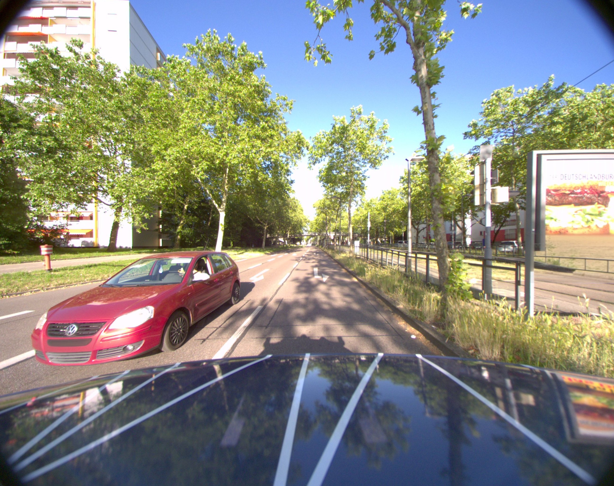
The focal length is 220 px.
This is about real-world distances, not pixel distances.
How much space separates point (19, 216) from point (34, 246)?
7.63 feet

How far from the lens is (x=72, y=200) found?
45.6 feet

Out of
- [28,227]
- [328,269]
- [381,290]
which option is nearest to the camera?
[381,290]

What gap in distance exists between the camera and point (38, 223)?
14.7m

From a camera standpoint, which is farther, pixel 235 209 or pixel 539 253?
pixel 235 209

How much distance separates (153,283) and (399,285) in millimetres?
6498

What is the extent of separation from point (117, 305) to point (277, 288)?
540 cm

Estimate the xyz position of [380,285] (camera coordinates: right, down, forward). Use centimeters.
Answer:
(249, 137, 742)

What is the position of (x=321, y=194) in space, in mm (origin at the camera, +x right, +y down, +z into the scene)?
(1673, -6378, 27338)

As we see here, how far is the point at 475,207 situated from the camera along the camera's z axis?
5809 mm

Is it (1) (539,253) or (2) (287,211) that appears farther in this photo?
(2) (287,211)

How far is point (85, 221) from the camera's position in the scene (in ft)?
111

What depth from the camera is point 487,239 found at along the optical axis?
17.9 ft

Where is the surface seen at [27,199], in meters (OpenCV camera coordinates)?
(-16.47, -2.66, 12.64)

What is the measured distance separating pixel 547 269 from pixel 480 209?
9.92 feet

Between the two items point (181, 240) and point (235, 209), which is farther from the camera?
point (235, 209)

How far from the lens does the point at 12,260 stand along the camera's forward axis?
1281 centimetres

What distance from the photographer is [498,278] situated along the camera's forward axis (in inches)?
150

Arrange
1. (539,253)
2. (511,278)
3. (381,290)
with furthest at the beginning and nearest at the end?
(381,290) → (511,278) → (539,253)

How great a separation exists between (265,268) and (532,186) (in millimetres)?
13300

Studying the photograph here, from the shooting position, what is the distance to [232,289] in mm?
5634

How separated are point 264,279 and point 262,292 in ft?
8.93

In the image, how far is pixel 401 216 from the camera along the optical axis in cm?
4577
